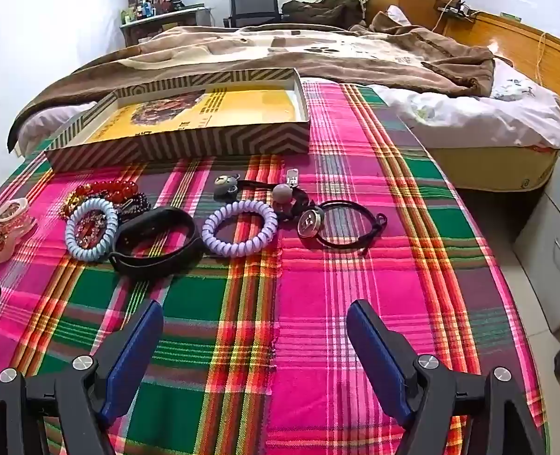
Can you tell how far the surface at 226,107 is from the camera, in metres? -> 0.373 metres.
Can you tell how far the surface at 23,100 is from the camera, in metres? -> 0.972 metres.
Can you tell how far the surface at 176,137 is from the camera, in metres? -> 0.261 metres.
